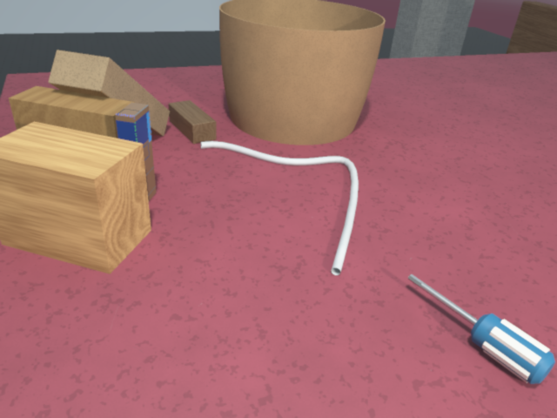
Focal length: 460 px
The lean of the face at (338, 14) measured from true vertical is 0°.
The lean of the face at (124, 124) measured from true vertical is 0°.
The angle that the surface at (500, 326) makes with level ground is 7°.
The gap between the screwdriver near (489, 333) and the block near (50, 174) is 7.4 in.
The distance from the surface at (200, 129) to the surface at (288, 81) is 4.0 in.
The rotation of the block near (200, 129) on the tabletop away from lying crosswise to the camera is 57°.
